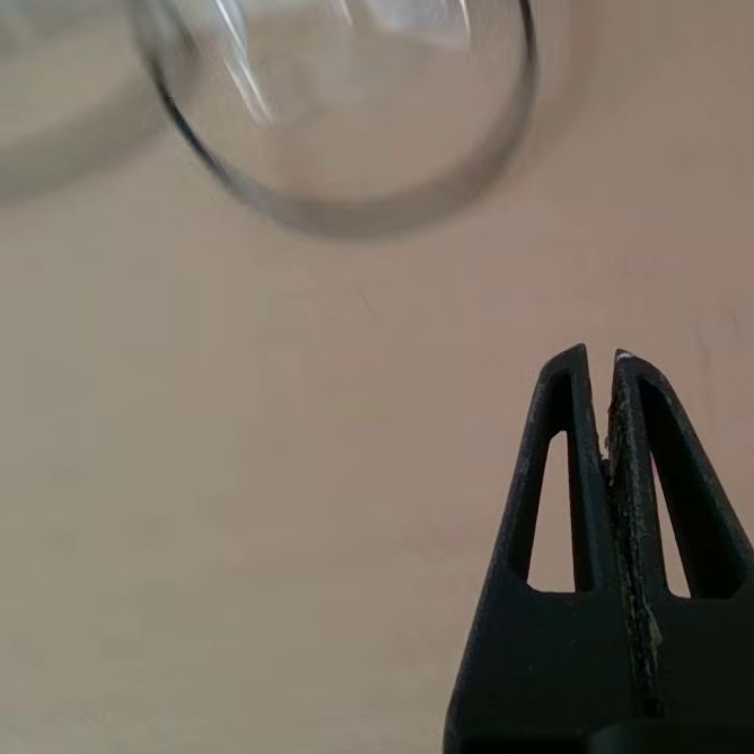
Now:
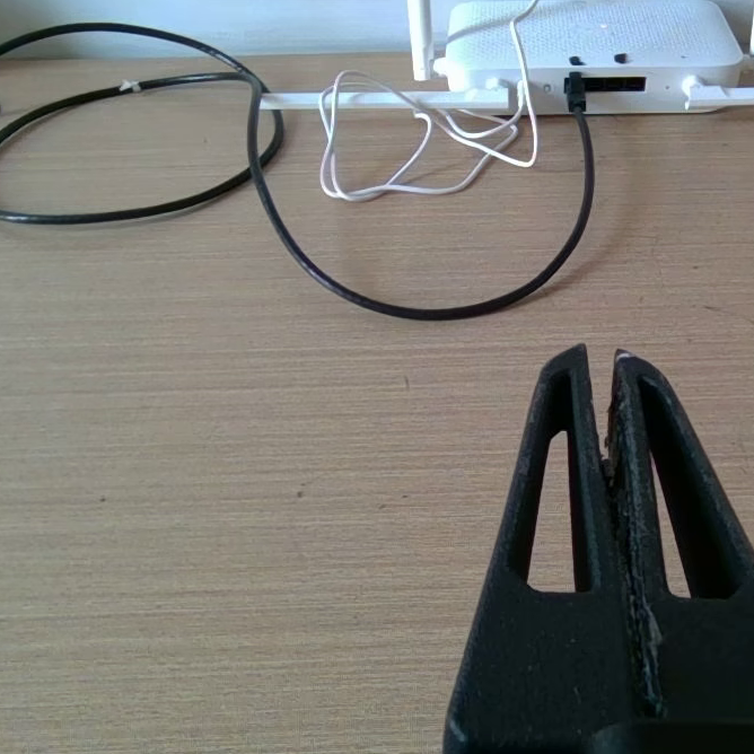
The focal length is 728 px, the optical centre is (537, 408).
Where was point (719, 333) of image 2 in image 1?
[698, 182]
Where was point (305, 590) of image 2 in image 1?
[295, 543]
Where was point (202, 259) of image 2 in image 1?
[121, 195]
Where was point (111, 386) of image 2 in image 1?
[55, 357]
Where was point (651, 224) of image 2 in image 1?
[608, 63]
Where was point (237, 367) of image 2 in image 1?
[181, 313]
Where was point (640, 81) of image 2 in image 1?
out of view
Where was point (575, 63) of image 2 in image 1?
out of view
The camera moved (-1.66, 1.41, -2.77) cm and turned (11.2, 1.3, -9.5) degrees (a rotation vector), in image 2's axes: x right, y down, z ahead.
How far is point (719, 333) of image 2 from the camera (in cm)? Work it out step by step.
In image 1: (698, 182)
Lens distortion: small
Without the rotation = (698, 182) rotated by (-11.2, -1.3, 9.5) degrees = (697, 358)
Shift in y = 358 - 333 = 25 px
Pixels from centre = 358 - 408 = -50 px
Depth = (focal length · move down - pixels from centre · move ahead) / shift = (728 · 1.41 - (-50) · (-2.77)) / 25 = (1026.48 - 138.5) / 25 = 887.98 / 25 = 35.5 cm
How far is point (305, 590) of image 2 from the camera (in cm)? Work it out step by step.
In image 1: (295, 543)
Lens distortion: small
Without the rotation = (295, 543) rotated by (-11.2, -1.3, 9.5) degrees = (231, 652)
Shift in x = 231 - 305 = -74 px
Pixels from centre = 231 - 537 = -306 px
Depth = (focal length · move right - pixels from centre · move ahead) / shift = (728 · (-1.66) - (-306) · (-2.77)) / (-74) = (-1208.48 - 847.62) / (-74) = -2056.1 / (-74) = 27.8 cm
